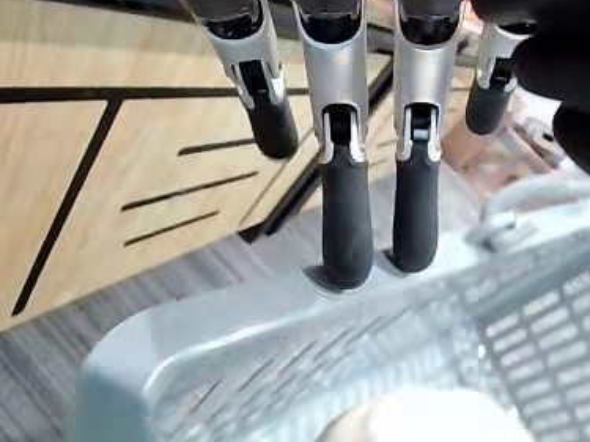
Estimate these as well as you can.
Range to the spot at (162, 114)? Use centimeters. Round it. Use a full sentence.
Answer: The spot at (162, 114) is at a depth of 59 cm.
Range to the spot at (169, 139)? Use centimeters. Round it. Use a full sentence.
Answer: The spot at (169, 139) is at a depth of 64 cm.
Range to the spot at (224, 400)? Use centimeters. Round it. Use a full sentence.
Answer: The spot at (224, 400) is at a depth of 16 cm.
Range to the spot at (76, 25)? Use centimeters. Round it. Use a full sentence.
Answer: The spot at (76, 25) is at a depth of 41 cm.
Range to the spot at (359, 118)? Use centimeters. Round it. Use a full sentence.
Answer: The spot at (359, 118) is at a depth of 14 cm.
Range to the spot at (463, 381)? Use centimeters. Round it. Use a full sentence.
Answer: The spot at (463, 381) is at a depth of 32 cm.
